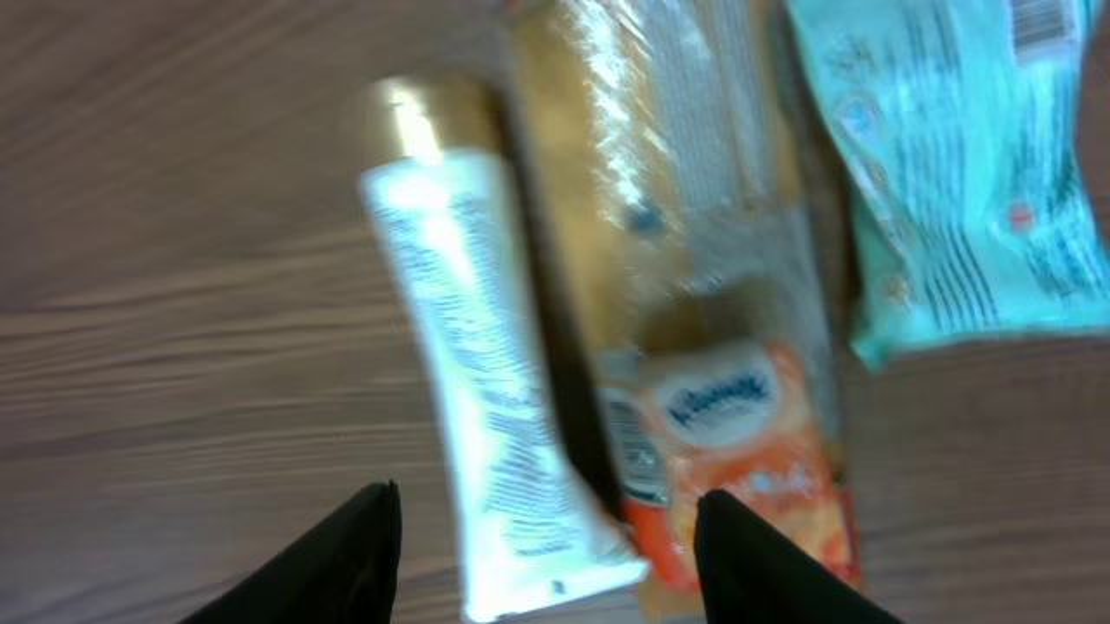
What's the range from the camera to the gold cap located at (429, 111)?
Around 172 millimeters.

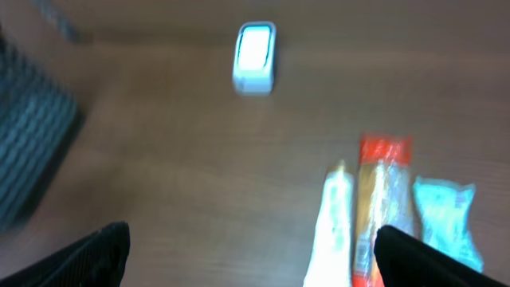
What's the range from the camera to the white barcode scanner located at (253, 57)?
Around 591 millimeters.

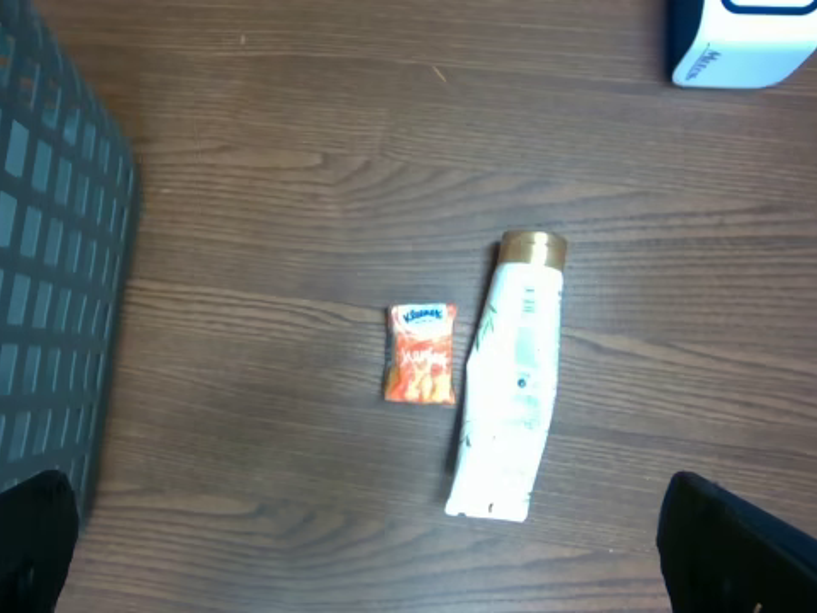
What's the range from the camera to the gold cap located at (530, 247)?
Around 409 millimeters.

